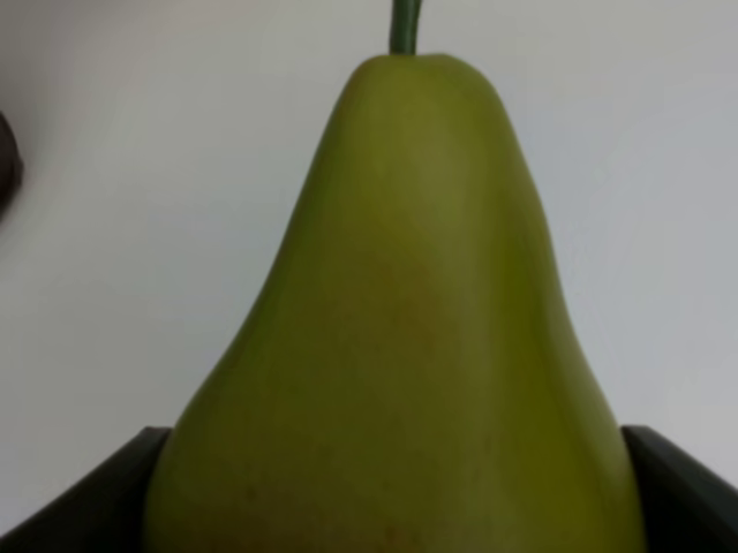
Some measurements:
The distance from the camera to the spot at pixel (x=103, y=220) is 25.9 cm.
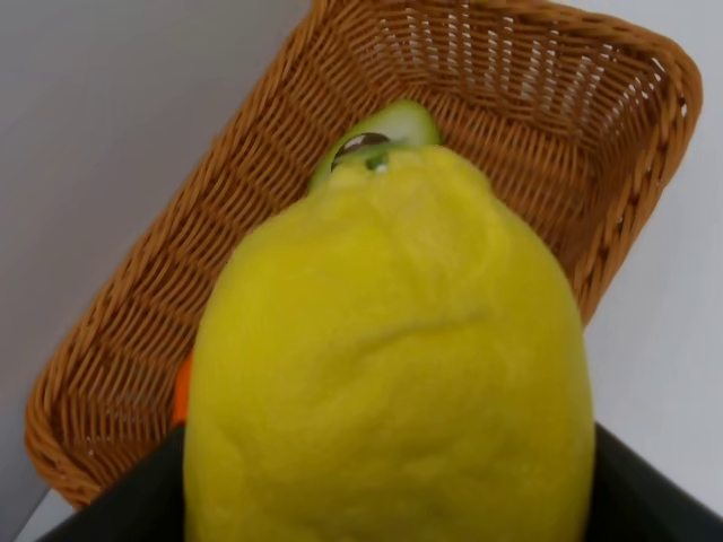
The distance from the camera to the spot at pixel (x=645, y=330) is 32.4 cm.
